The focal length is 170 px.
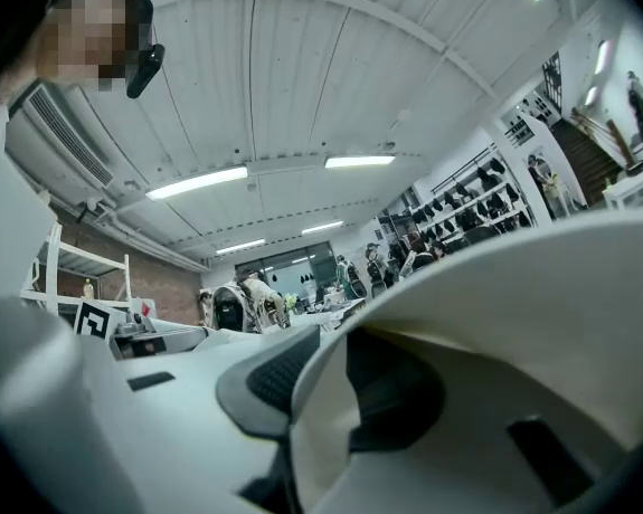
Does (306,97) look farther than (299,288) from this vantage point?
No

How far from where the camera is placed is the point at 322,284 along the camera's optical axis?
4.661 metres

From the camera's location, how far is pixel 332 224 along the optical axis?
14.264ft

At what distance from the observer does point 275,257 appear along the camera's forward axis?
470.5 centimetres

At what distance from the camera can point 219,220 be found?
3.130 m

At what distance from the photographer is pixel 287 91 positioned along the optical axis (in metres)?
1.199

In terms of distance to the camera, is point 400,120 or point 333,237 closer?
point 400,120

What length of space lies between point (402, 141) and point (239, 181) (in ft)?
9.133

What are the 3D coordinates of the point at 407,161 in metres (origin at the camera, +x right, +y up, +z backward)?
(1.705, 1.895, -2.784)

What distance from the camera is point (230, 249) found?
3839 mm

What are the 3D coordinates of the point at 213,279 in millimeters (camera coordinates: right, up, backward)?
(-3114, -691, -4419)

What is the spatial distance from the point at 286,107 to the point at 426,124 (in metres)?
2.279

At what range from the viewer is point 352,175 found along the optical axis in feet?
10.053

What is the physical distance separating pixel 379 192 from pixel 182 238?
496.0 centimetres

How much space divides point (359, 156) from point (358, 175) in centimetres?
116.0

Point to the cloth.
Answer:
(323, 430)

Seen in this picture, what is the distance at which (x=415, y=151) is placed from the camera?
269.2cm

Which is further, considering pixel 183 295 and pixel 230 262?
pixel 230 262
